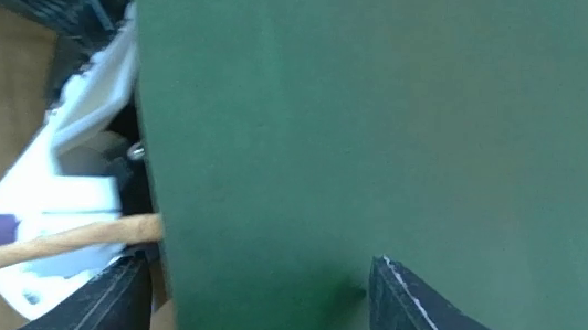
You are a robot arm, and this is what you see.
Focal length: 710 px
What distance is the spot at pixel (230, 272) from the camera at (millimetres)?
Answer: 139
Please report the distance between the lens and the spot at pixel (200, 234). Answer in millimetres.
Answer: 136
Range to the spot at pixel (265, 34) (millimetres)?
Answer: 158
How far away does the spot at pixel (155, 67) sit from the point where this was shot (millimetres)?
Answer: 136
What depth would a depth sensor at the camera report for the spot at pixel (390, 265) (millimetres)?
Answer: 138
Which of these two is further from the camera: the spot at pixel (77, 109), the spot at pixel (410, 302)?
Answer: spot at pixel (77, 109)
